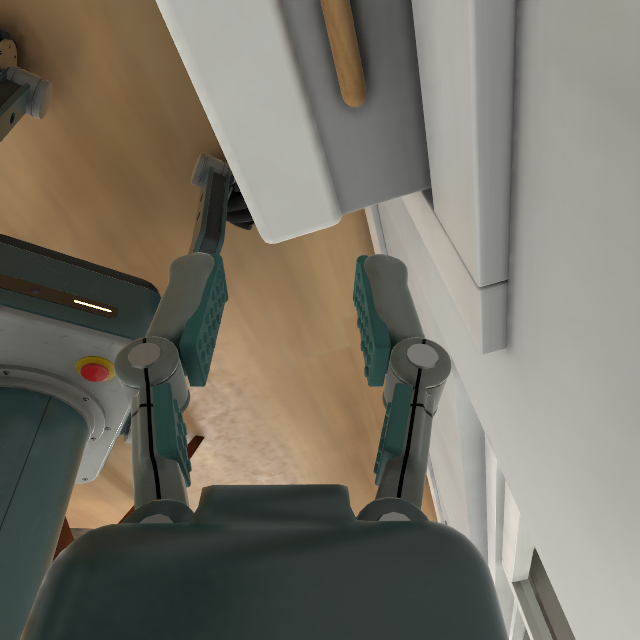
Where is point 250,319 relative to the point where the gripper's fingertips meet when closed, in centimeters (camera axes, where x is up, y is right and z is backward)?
(-0.4, -17.3, -105.5)

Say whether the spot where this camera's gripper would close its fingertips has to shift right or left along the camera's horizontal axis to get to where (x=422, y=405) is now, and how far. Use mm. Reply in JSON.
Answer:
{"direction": "right", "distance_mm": 28}

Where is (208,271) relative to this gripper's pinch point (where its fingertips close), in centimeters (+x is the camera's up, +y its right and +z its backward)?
(0.7, -2.0, 0.5)

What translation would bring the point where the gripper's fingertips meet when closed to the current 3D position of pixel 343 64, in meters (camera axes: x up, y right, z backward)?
(0.116, 0.019, -0.095)

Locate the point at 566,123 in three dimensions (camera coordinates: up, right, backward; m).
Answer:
(0.059, 0.074, -0.135)

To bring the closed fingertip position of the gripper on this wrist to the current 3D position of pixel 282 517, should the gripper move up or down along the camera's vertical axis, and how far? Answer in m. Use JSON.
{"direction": "down", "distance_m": 0.033}

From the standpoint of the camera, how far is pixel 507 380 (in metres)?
0.282

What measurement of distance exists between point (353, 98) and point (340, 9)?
0.125 ft

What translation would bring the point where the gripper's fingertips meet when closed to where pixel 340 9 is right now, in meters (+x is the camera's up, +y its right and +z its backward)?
(0.131, 0.017, -0.079)

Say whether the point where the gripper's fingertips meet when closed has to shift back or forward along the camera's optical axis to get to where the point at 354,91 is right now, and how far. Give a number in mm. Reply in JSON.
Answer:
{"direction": "forward", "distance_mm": 103}

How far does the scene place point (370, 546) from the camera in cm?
5.6

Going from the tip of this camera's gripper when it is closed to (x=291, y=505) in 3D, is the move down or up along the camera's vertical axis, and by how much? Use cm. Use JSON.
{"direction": "down", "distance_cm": 3.2}

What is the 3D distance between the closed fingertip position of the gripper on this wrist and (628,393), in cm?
11.3

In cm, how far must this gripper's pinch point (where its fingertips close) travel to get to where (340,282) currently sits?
101.1

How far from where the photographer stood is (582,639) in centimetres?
28.0

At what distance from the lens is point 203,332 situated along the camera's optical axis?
104 millimetres

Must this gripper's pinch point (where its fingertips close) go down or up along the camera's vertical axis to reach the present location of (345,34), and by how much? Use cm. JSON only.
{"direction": "up", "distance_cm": 12.5}

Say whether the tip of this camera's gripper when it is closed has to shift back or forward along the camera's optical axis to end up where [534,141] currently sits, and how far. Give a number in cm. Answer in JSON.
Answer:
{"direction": "forward", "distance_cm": 3.9}
